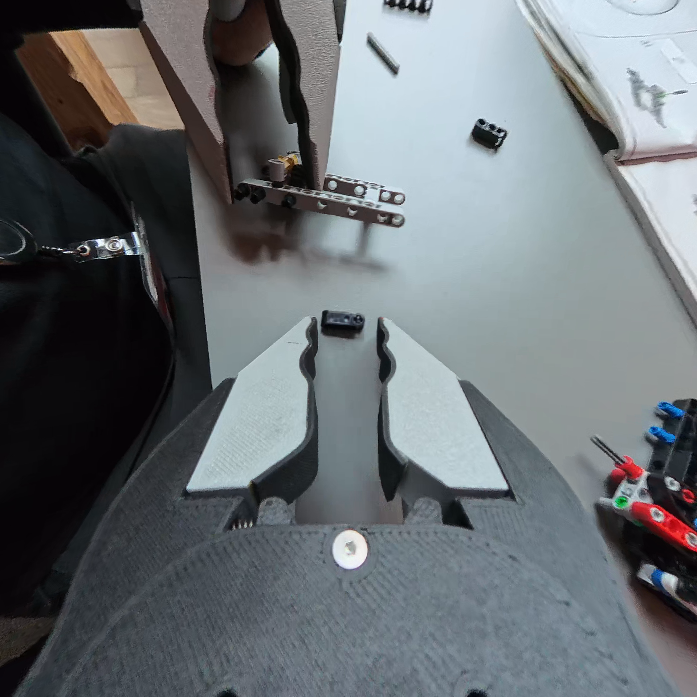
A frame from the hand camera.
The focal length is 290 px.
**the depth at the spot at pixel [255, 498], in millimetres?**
It's roughly 63 millimetres from the lens.

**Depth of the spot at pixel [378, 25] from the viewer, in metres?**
Looks like 0.227 metres.

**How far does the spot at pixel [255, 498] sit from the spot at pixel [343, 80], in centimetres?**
Approximately 26.9 centimetres.

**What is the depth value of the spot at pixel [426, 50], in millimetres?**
That's 223 millimetres.

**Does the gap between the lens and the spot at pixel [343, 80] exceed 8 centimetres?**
yes

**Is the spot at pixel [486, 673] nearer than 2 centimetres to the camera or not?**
no

